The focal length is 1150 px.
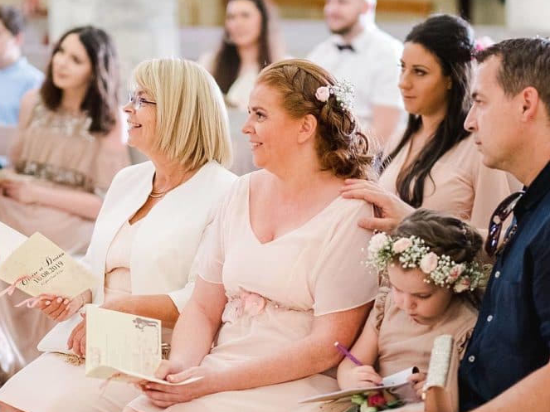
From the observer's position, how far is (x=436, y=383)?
7.78 ft

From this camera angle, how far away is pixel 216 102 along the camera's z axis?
340 centimetres

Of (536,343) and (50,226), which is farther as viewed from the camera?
(50,226)

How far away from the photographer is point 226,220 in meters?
3.08

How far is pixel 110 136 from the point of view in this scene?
534cm

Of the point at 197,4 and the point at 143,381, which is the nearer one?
the point at 143,381

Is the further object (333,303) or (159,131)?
(159,131)

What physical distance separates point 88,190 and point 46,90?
1.83 feet

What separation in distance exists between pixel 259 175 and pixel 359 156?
31 cm

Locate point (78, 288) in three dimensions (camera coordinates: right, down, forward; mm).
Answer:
(-553, 233, 3207)

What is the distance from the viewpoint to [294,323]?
115 inches

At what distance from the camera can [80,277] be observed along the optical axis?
10.4 ft

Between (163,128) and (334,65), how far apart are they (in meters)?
3.56

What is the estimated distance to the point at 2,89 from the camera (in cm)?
756

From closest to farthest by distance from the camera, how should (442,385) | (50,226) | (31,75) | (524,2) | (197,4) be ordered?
(442,385), (50,226), (31,75), (524,2), (197,4)

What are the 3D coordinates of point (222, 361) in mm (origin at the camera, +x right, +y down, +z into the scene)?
(-132, 393, 2903)

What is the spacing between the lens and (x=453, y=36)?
3.68m

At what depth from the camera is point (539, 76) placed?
2.43 metres

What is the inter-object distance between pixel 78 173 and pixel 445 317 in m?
2.95

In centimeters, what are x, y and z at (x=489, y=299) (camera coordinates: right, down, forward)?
(47, 20, 253)

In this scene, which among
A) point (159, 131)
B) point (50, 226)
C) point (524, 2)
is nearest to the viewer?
point (159, 131)

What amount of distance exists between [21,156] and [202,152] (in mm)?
2296

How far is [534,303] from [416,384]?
0.38 meters
